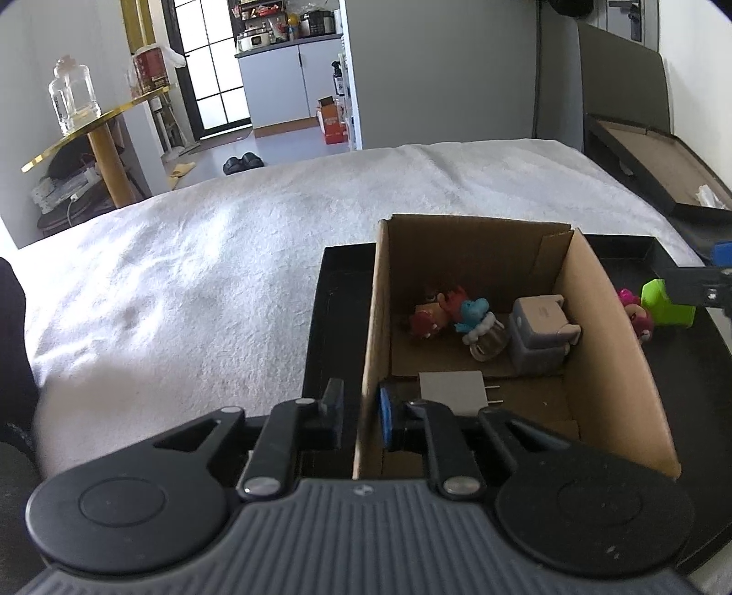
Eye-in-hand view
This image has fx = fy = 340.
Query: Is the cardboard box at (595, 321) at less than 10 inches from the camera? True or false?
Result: True
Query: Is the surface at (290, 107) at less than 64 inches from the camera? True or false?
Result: False
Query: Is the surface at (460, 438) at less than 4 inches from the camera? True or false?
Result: True
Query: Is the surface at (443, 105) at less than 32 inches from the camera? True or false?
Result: False
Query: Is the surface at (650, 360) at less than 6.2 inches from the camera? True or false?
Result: False
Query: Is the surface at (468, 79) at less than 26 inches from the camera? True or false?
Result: False
